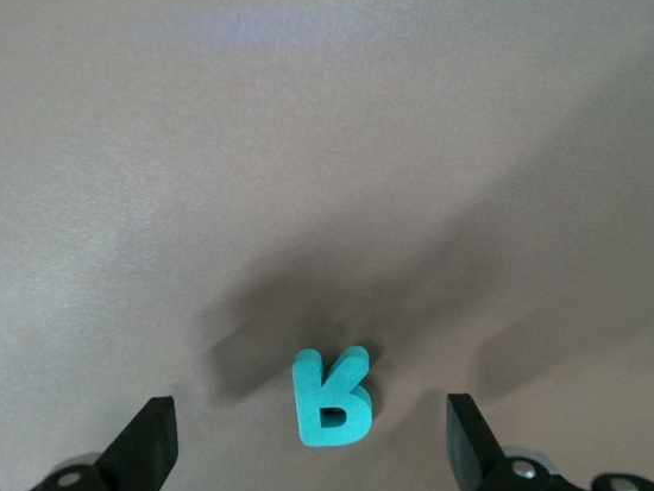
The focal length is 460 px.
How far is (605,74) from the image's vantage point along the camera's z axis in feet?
0.429

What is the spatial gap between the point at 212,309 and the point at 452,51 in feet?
0.368

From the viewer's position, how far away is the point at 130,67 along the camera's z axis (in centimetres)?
13.8

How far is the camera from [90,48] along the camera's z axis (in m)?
0.138

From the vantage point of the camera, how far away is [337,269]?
5.96 inches

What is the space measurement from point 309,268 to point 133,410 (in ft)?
0.280

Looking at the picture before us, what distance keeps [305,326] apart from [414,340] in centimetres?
3.7

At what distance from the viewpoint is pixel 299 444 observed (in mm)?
170

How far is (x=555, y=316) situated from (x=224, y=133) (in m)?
0.123

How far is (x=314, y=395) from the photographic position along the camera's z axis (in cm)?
15.2

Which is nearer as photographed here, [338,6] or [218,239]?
[338,6]

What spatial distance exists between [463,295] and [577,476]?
0.084 metres

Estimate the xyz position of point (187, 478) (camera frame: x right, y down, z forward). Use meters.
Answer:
(-0.053, 0.088, 0.177)

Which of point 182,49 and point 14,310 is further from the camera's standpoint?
point 14,310

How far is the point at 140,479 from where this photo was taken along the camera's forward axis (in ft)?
0.413

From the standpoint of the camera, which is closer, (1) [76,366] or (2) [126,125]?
(2) [126,125]

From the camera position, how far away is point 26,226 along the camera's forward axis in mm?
154

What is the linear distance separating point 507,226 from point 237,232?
86mm

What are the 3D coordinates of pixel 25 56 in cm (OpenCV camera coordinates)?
(-9.1, -5.7, 13.9)

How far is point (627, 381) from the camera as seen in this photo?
0.155 metres

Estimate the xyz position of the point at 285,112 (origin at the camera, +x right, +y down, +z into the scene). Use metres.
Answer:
(-0.012, -0.040, 0.139)
